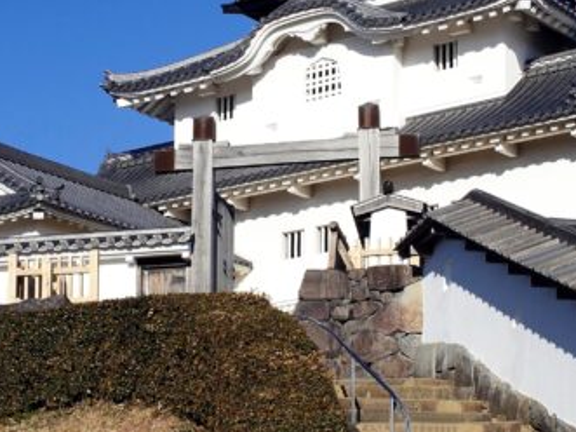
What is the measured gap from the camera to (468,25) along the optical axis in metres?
33.0

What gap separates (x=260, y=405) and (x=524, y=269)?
2.87 metres

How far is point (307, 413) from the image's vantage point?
1289 cm

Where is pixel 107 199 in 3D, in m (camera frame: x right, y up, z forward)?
(-4.14, 0.38, 33.98)

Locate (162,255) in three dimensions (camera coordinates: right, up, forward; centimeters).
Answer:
(-221, -69, 2634)

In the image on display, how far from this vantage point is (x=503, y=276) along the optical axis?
49.7ft

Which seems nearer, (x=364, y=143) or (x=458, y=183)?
(x=364, y=143)

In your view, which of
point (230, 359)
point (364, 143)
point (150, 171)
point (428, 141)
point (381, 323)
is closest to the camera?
point (230, 359)

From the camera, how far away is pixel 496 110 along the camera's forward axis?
31.5 metres

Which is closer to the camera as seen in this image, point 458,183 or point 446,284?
point 446,284

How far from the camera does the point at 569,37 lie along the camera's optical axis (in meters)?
34.0

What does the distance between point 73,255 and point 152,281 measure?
5.28 ft

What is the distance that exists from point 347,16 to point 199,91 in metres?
4.97

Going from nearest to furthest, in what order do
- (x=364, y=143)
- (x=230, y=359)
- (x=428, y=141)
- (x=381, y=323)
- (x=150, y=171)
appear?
(x=230, y=359), (x=381, y=323), (x=364, y=143), (x=428, y=141), (x=150, y=171)

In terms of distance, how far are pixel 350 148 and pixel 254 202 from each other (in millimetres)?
12609

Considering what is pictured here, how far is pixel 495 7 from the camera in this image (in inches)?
1256

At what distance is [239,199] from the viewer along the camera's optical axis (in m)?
34.1

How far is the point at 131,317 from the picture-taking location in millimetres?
16419

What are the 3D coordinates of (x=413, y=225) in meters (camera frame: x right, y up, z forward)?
(1.53, -0.11, 18.27)

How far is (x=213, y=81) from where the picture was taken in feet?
118

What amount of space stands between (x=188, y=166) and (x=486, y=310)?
22.6ft

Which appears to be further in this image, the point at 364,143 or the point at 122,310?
the point at 364,143

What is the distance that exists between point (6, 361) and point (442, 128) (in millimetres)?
16556
